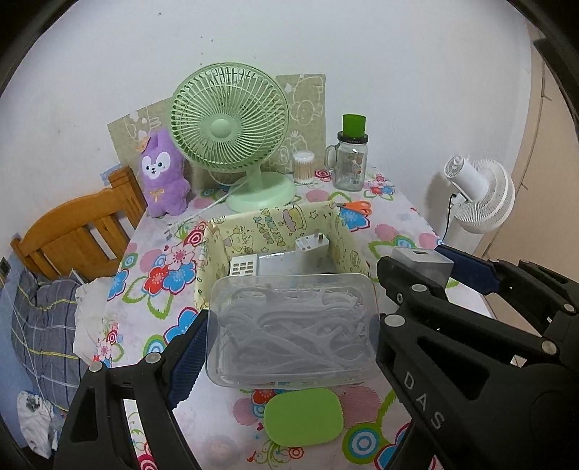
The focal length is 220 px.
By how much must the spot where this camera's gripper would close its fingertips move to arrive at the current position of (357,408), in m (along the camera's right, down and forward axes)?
(0.081, 0.158, 0.087)

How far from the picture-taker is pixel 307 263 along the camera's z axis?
336 millimetres

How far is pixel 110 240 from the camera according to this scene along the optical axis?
0.61 m

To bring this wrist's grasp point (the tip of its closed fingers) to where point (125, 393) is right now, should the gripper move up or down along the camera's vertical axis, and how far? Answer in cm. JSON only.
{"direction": "down", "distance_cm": 1.9}

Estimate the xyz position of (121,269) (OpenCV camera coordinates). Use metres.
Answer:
(-0.396, 0.039, 0.402)

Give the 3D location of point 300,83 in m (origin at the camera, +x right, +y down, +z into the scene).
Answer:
(0.022, -0.432, 0.446)

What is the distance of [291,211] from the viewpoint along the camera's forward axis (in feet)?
1.11

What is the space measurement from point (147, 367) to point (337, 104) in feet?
2.14

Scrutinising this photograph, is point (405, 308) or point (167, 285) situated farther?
point (167, 285)

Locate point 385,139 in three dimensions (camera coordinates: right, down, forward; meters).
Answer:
(0.292, -0.357, 0.591)

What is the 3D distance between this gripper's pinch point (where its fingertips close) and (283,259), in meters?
0.25

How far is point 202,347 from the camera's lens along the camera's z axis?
0.301 ft

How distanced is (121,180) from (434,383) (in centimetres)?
71.9

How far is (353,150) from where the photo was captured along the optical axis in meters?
0.46

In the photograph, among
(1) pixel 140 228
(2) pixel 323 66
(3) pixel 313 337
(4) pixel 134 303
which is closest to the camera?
(3) pixel 313 337

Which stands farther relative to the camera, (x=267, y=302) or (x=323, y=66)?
(x=323, y=66)

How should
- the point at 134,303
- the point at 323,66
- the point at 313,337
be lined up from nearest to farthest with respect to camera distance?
the point at 313,337 < the point at 134,303 < the point at 323,66

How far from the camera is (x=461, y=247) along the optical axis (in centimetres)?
114.4

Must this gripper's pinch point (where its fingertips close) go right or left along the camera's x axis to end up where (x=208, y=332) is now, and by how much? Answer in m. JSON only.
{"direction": "left", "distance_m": 0.043}

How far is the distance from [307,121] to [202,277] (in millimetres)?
495

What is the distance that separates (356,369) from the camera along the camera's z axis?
98 millimetres

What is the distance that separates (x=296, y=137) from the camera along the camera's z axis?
0.56 meters

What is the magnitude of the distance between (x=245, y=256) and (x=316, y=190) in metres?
0.28

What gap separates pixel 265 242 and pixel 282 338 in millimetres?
266

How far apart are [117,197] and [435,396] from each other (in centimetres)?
75.9

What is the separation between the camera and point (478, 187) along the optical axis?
528 mm
